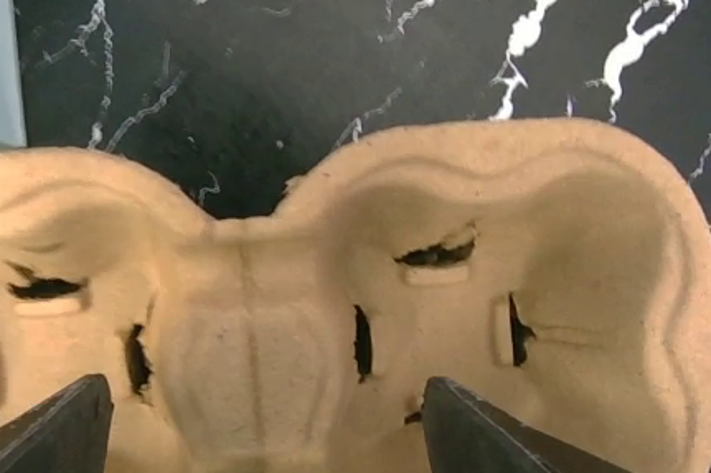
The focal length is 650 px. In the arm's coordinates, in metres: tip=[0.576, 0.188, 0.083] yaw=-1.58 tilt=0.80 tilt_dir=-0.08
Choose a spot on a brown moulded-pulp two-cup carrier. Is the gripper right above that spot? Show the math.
Brown moulded-pulp two-cup carrier: pixel (523, 261)
Spot straight below the gripper: (264, 389)
Gap right in the picture: about 0.076 m
Gap up in the picture: about 0.029 m
Picture right, in the arm's axes = (cos(yaw), sin(yaw)) = (cos(-1.58), sin(-1.58)) = (-0.009, -1.000)
Picture up, in the arm's axes = (-sin(yaw), cos(yaw)) = (1.000, -0.009)
Move = gap right * picture right + gap up * picture up = 0.076 * (-0.009, -1.000) + 0.029 * (1.000, -0.009) = (0.028, -0.076) m
Goal = tip + move = (0.576, 0.188) + (0.028, -0.076) = (0.604, 0.112) m
Distance to move = sqrt(0.028^2 + (-0.076)^2) = 0.081 m
Lined up (within 0.02 m)? 0.081 >= 0.02, so no
